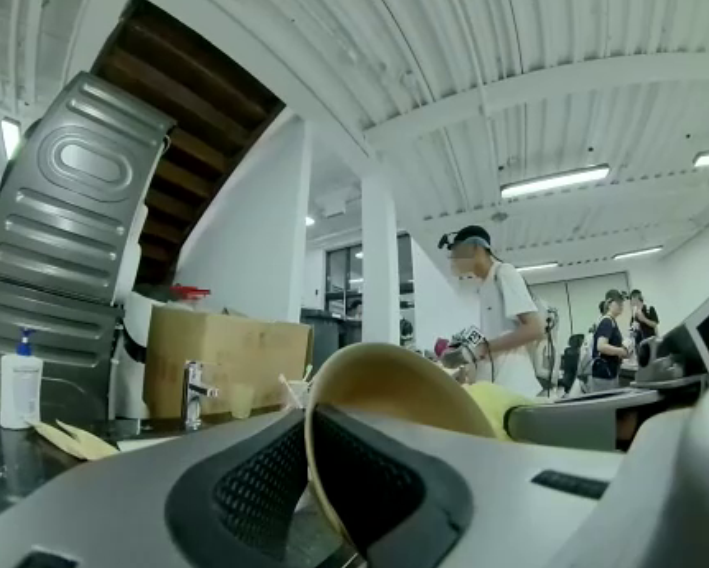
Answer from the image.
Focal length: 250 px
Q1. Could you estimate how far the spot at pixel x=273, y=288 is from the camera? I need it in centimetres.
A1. The camera sees the spot at pixel x=273, y=288 at a depth of 135.8 centimetres.

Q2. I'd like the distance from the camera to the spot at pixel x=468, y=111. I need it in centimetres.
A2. Relative to the camera, the spot at pixel x=468, y=111 sits at a depth of 155.0 centimetres.

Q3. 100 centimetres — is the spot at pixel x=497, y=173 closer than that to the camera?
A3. nope

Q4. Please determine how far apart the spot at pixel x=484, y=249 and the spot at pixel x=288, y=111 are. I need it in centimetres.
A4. The straight-line distance between the spot at pixel x=484, y=249 and the spot at pixel x=288, y=111 is 165.0 centimetres.

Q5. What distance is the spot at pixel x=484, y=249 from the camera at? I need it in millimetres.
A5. The spot at pixel x=484, y=249 is at a depth of 1264 millimetres.

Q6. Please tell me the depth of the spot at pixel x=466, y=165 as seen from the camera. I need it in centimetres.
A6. In camera coordinates, the spot at pixel x=466, y=165 has a depth of 245.1 centimetres.

